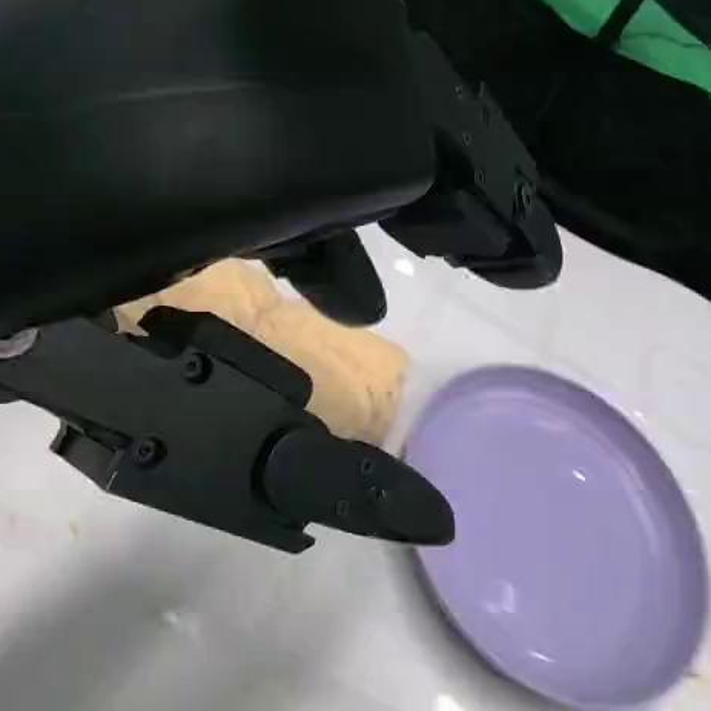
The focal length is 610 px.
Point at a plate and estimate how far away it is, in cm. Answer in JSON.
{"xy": [561, 550], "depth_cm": 35.0}
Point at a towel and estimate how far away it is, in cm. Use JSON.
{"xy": [317, 347], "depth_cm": 29.7}
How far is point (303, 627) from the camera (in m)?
0.266
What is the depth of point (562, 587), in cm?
33.5
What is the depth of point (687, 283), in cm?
89.9
